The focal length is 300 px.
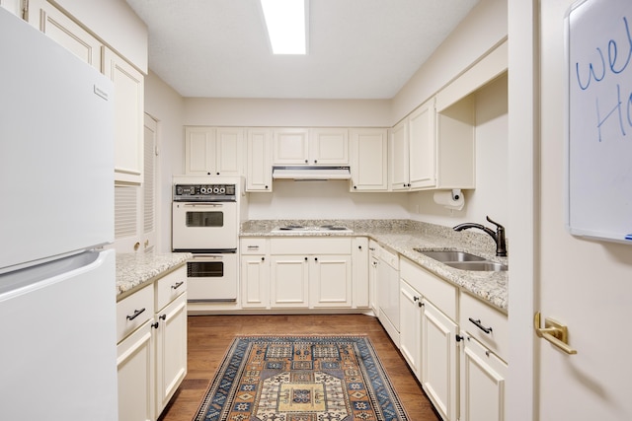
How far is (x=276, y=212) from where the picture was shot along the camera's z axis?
3809mm

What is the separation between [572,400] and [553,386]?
0.15 feet

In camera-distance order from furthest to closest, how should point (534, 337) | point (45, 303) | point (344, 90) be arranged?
1. point (344, 90)
2. point (534, 337)
3. point (45, 303)

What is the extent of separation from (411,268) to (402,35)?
67.1 inches

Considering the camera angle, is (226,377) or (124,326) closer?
(124,326)

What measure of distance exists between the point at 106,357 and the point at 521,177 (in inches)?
42.7

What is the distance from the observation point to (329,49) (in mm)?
2398

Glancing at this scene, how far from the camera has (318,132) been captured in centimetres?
358

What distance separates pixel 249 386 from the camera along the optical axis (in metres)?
2.00

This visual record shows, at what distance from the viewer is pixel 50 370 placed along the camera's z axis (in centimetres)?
51

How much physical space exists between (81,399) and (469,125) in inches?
108

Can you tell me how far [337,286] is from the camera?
3277 millimetres

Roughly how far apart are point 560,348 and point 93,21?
2228mm

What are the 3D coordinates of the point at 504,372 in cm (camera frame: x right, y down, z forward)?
(70, 60, 110)

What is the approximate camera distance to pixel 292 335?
2781 mm

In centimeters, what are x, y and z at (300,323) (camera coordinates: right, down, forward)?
(-16, 117, 307)

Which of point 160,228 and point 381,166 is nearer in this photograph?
point 160,228

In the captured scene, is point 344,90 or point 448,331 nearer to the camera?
point 448,331

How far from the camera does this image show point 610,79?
52cm

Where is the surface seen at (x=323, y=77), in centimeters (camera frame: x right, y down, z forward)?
(7, -132, 294)

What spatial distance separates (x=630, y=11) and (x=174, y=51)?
274 cm

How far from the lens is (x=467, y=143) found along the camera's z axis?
2430 millimetres

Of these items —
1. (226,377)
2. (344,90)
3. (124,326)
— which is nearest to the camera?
(124,326)
